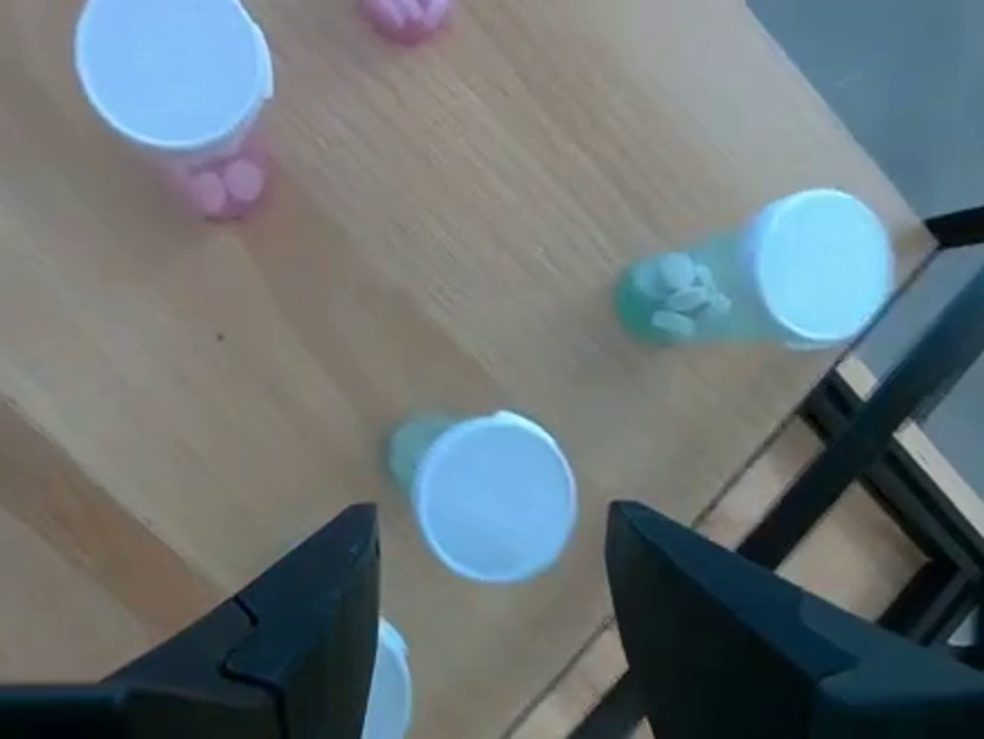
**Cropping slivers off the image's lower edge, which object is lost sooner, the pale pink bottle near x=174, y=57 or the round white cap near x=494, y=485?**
the round white cap

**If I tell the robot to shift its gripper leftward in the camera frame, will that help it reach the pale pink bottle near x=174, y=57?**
yes

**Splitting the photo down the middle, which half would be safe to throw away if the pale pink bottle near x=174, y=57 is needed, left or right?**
right

